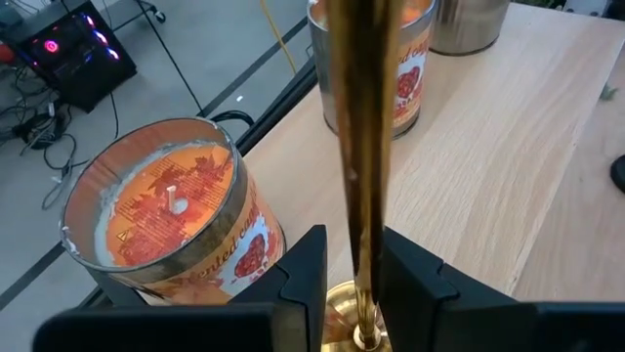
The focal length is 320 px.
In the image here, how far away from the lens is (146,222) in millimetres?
141

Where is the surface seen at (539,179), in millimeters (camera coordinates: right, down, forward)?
(144, 0, 200)

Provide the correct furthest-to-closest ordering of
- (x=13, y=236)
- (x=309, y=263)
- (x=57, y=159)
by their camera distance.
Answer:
(x=57, y=159)
(x=13, y=236)
(x=309, y=263)

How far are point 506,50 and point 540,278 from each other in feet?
0.71

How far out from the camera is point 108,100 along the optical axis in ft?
6.67

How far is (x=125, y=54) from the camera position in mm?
2063

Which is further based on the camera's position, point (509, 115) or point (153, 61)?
point (153, 61)

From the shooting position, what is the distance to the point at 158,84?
6.707 feet

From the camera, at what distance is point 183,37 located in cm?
234.8

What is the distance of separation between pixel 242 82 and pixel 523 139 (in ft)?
6.22

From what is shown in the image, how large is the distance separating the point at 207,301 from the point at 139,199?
0.06m

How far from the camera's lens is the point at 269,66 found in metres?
1.98

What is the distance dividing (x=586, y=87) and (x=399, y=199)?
0.17m

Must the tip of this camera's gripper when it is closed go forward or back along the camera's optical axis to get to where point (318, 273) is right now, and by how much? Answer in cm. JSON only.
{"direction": "back", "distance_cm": 3.7}

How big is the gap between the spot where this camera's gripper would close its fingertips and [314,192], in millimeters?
112

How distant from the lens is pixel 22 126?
1865mm

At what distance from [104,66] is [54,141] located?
1.808 ft

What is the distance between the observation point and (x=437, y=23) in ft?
0.89

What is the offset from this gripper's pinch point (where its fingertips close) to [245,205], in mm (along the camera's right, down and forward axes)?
(-39, -8, 22)

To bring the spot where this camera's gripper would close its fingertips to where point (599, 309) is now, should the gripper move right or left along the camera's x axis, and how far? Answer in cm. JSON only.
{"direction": "right", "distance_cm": 2.1}

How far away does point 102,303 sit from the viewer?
1.067ft

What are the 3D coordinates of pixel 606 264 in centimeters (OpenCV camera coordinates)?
(28.1, 8.2, 30.1)

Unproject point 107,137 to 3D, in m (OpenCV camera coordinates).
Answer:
(-1.210, -0.244, 1.832)

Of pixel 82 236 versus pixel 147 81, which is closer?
pixel 82 236

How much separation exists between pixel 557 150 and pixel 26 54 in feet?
7.60

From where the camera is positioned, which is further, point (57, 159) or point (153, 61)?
point (153, 61)

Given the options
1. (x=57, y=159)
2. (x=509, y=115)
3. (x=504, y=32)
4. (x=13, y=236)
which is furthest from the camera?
(x=57, y=159)
